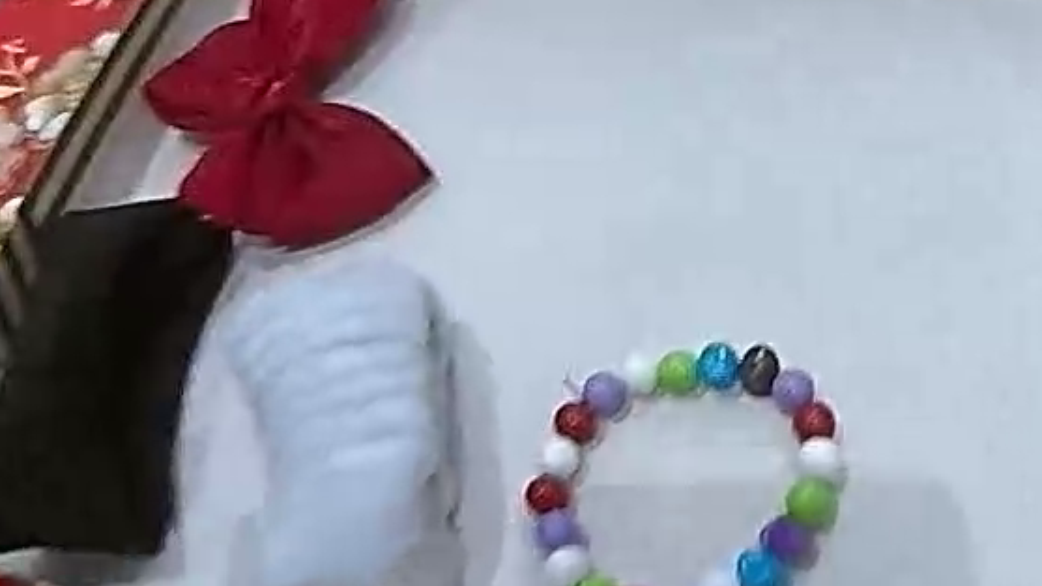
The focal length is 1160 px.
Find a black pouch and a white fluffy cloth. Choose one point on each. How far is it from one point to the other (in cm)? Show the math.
Black pouch: pixel (79, 450), depth ≈ 26.5 cm
White fluffy cloth: pixel (337, 347), depth ≈ 24.4 cm
Difference across the image ≈ 7.8 cm
Depth difference = 26.5 - 24.4 = 2.1 cm
Straight-line distance = √(difference across the image² + depth difference²) = √(7.8² + 2.1²) = 8.1 cm
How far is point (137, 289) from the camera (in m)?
0.29
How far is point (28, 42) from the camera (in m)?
0.41
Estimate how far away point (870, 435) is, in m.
0.25
